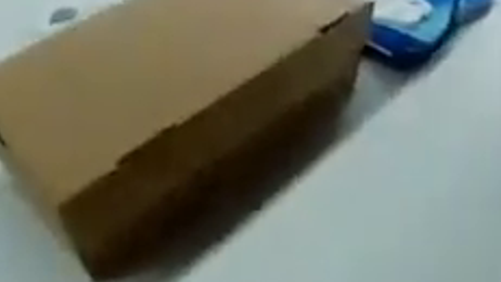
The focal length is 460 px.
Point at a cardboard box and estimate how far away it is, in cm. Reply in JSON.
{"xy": [163, 98], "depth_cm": 27.8}
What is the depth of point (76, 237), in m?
0.250
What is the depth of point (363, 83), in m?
0.420
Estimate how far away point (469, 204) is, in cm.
30.9
